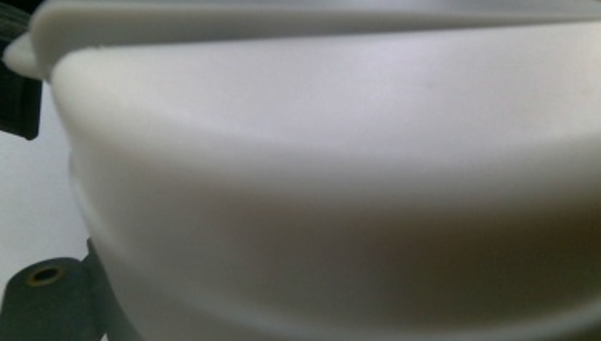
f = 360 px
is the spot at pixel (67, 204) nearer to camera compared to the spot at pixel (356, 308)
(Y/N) N
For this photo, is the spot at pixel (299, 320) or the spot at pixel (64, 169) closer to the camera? the spot at pixel (299, 320)
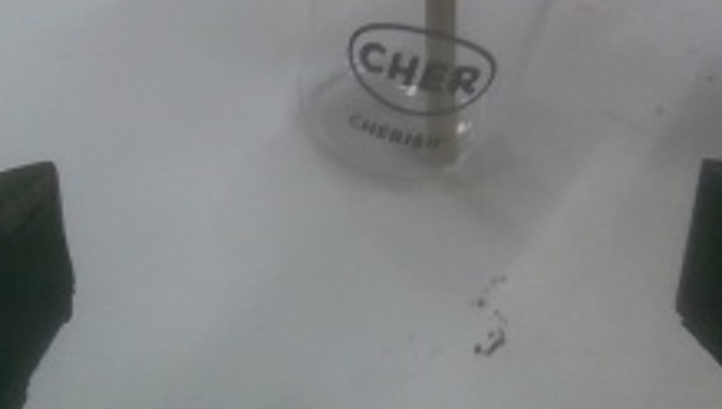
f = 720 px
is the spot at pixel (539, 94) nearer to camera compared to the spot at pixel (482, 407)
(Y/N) N
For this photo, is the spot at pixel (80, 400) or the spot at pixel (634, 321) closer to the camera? the spot at pixel (80, 400)
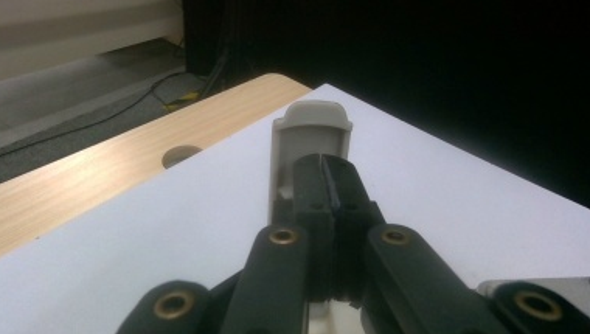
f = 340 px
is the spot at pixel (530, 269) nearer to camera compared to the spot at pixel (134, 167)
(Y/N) Y
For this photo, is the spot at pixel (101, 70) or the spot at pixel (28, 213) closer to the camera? the spot at pixel (28, 213)
